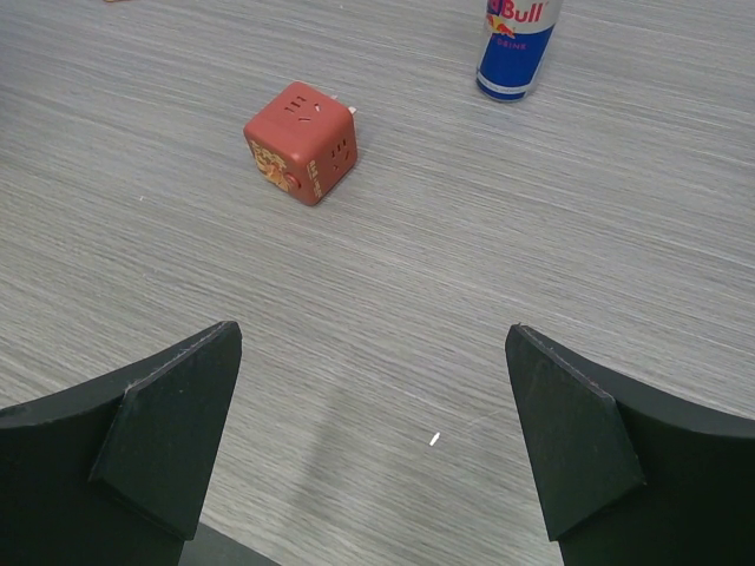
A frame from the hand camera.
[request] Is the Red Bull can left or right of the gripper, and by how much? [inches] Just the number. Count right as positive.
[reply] 3.9
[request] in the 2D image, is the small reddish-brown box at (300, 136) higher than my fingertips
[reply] yes
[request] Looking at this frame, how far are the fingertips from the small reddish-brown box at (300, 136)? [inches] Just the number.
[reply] 7.9
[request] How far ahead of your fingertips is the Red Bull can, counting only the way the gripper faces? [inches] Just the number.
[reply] 10.2
